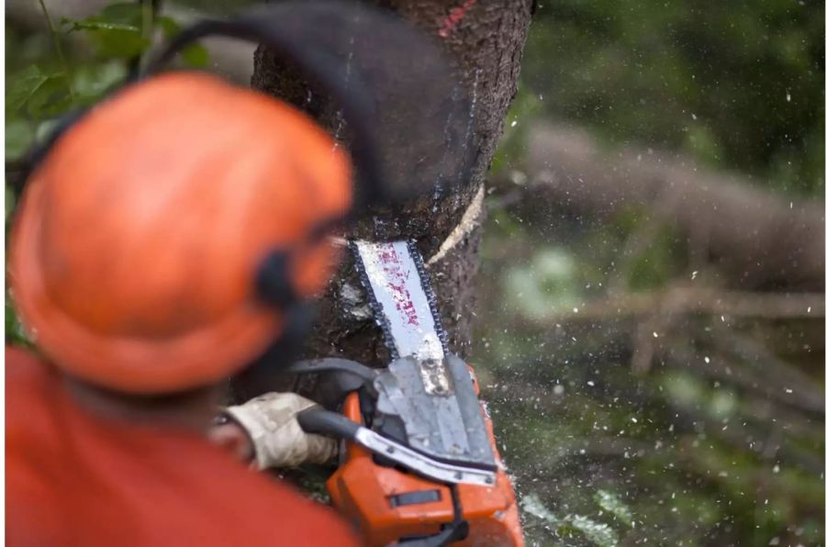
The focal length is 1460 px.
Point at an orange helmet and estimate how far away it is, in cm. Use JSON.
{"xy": [173, 230], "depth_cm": 127.8}
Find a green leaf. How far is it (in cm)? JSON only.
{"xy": [103, 26], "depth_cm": 185.0}
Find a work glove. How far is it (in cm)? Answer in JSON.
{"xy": [281, 431], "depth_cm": 167.6}
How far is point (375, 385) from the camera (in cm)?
171.1
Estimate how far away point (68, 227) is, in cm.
129.7
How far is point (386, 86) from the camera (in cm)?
174.5
